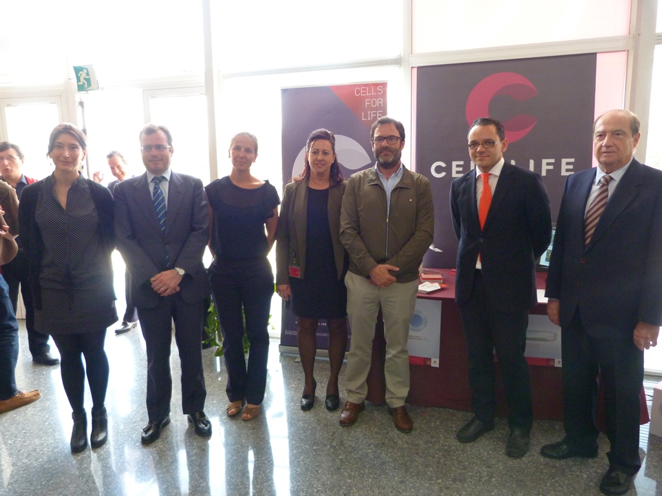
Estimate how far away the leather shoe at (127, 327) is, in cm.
475.1
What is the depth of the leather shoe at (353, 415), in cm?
287.7
